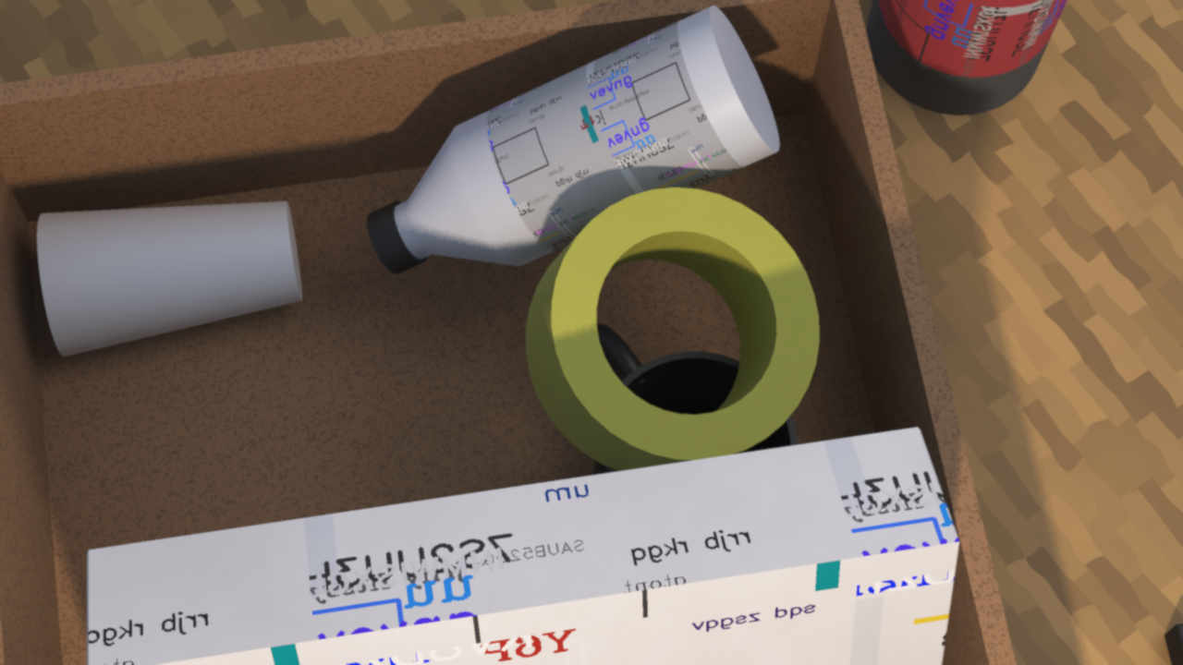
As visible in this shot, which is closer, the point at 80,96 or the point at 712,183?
the point at 80,96

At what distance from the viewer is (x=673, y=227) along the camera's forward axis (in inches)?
34.70

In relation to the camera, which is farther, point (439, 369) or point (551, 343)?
point (439, 369)

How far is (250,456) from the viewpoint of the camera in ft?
3.265

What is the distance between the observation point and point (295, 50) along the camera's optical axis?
0.940 metres

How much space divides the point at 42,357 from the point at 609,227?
302mm

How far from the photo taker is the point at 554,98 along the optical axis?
0.909 meters

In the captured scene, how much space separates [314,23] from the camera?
108.1cm

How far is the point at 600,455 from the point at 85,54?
0.364m

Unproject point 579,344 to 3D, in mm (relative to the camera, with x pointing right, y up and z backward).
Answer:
(-5, -5, -861)

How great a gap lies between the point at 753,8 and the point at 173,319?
0.968 feet

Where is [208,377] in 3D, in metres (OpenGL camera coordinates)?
(-0.179, -0.021, -1.009)

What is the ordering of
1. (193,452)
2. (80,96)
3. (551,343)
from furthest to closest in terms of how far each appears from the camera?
(193,452)
(80,96)
(551,343)

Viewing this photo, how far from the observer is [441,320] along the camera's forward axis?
40.21 inches

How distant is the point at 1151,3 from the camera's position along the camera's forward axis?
109.4 cm

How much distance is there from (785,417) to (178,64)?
304mm

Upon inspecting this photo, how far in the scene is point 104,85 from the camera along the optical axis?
93.2 centimetres

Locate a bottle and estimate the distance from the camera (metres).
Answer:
(585, 149), 0.898 metres
